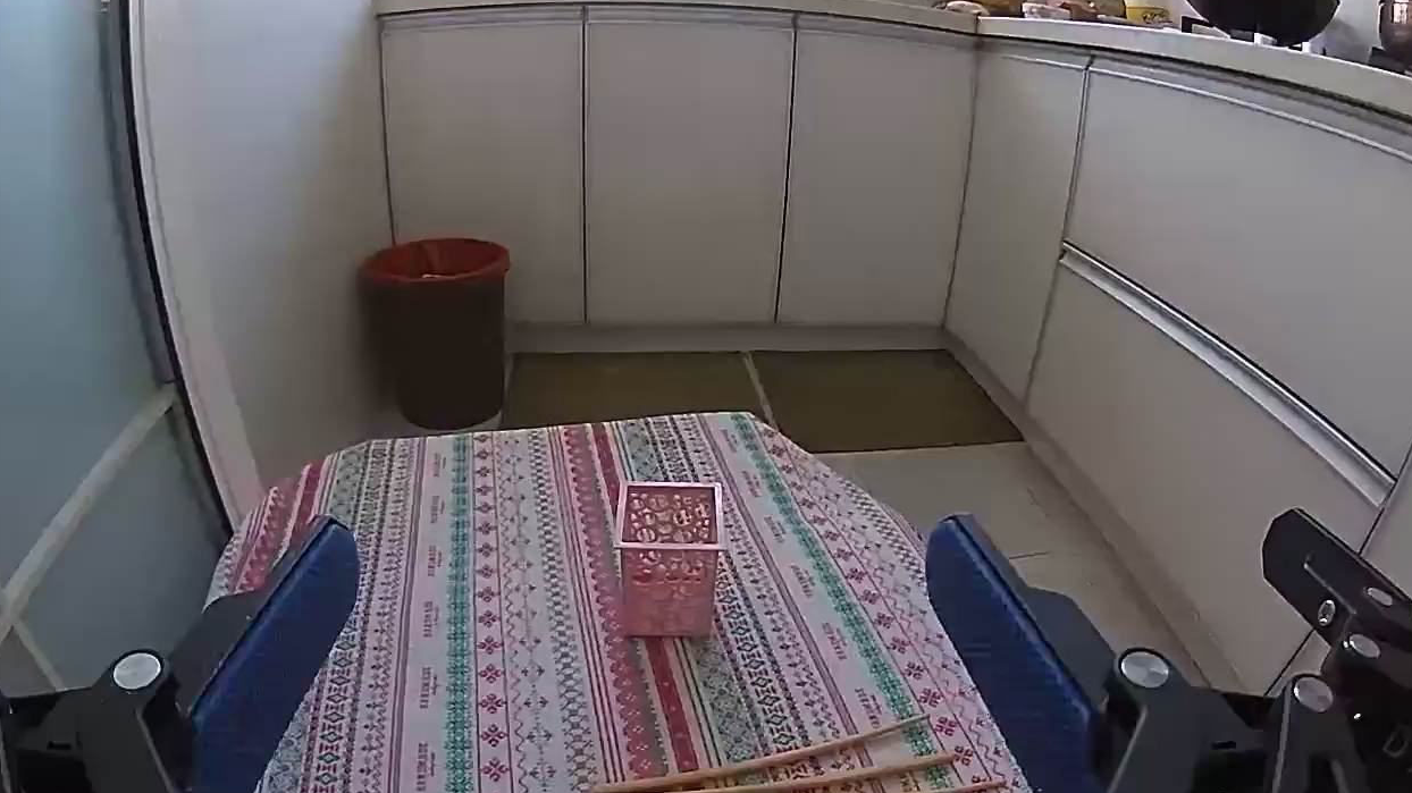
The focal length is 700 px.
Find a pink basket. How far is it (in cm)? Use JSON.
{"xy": [687, 553], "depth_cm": 46.6}
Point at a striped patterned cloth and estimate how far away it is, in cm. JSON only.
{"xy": [478, 691], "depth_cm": 44.9}
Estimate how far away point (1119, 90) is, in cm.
83.3
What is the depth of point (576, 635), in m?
0.51
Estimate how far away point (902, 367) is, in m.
1.48
